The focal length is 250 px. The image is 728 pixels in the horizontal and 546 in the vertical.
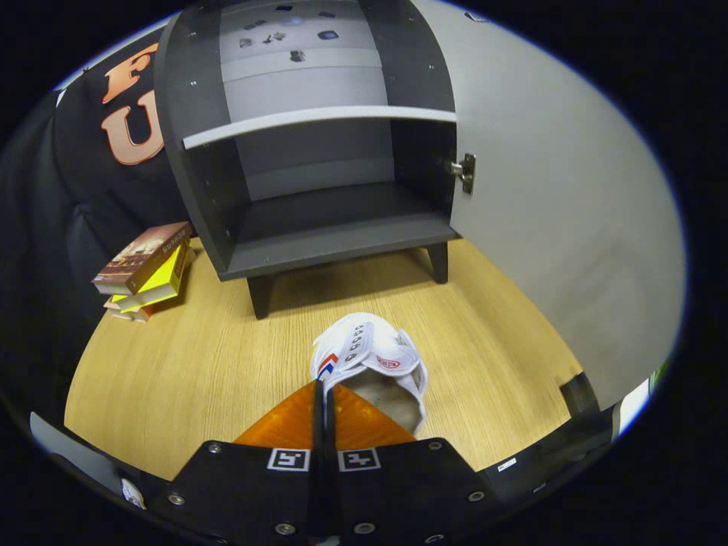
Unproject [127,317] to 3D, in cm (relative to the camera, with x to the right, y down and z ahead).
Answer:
(-56.0, 11.8, 38.2)

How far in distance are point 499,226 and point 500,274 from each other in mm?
251

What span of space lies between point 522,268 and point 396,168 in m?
0.433

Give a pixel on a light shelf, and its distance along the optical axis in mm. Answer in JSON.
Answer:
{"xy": [319, 114], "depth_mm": 213}

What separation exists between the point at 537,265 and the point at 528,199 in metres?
0.080

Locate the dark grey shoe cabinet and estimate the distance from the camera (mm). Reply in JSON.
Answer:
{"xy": [319, 227], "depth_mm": 407}

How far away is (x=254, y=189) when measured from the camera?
0.521m

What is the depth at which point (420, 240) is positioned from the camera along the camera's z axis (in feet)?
1.219

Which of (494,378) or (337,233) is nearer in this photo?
(494,378)

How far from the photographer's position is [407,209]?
0.454 m

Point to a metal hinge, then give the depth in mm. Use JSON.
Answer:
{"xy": [465, 172], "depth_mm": 296}

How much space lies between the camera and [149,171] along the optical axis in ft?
1.592

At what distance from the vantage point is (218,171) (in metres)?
0.304

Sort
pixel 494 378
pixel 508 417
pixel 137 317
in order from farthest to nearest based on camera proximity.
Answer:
pixel 137 317, pixel 494 378, pixel 508 417

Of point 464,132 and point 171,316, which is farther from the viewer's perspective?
point 171,316

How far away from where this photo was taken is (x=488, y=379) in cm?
29.1

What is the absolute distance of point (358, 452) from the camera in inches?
2.51

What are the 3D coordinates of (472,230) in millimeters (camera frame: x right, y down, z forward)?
(159, -71, 332)

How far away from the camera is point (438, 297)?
0.432 metres

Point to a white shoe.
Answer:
[374, 355]

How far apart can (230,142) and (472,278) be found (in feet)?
1.897
